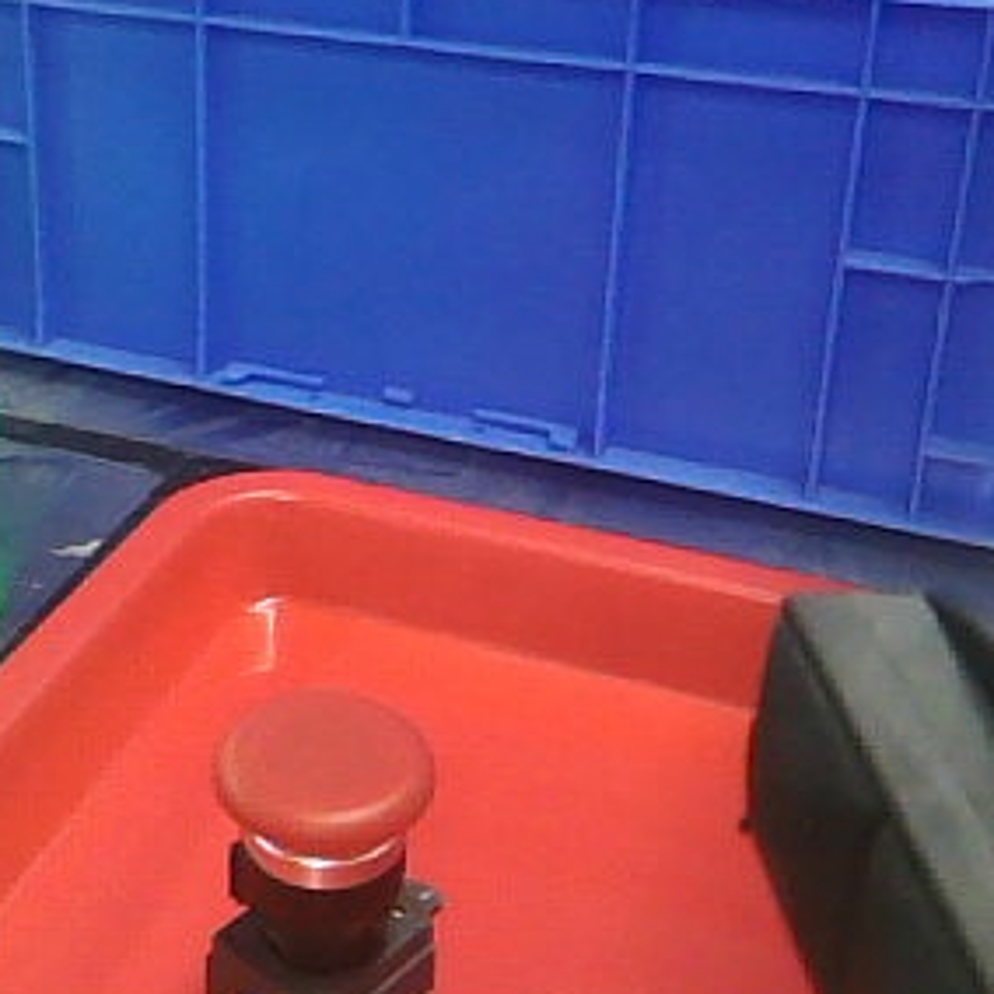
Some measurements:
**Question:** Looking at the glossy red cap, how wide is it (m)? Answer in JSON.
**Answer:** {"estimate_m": 0.036}

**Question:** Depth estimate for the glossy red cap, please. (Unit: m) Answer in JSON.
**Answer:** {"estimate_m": 0.295}

